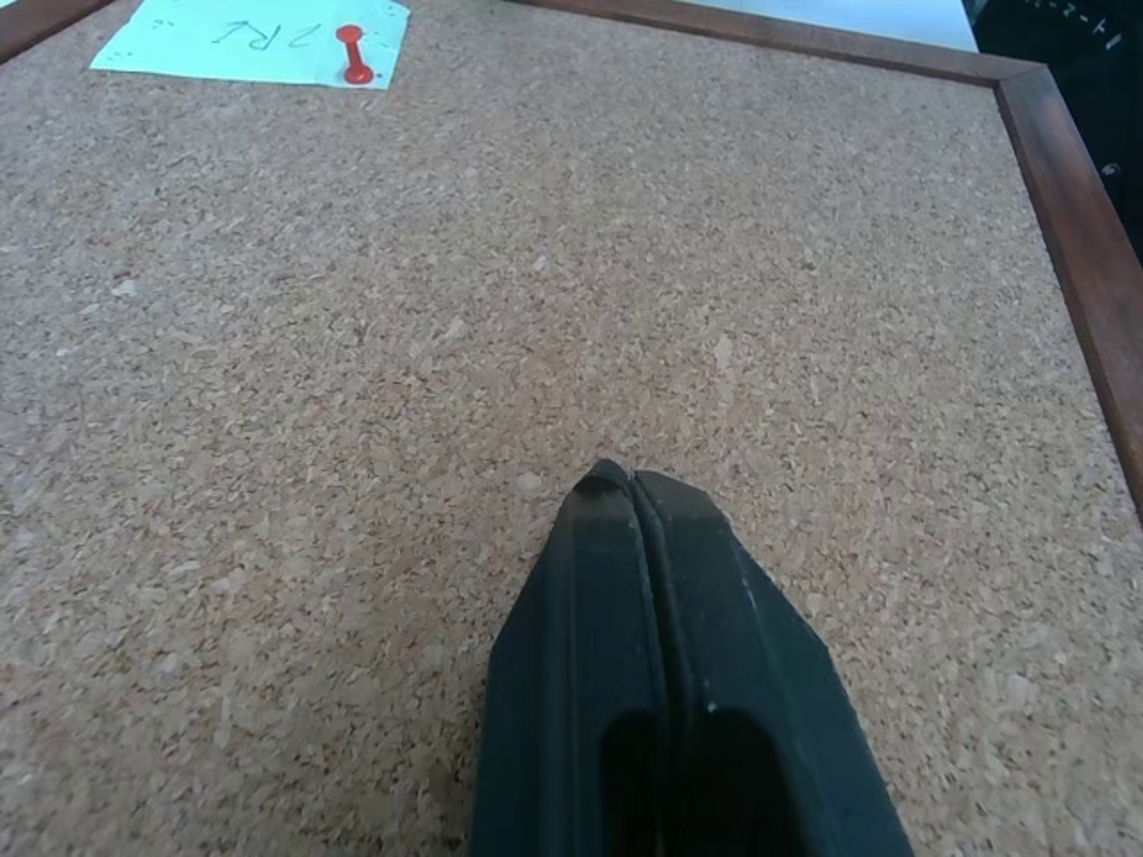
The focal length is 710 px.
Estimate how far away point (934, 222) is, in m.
0.162
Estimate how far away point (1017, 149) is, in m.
0.187
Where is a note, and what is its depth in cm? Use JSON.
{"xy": [250, 31], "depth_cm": 19.6}
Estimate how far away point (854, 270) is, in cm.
14.8
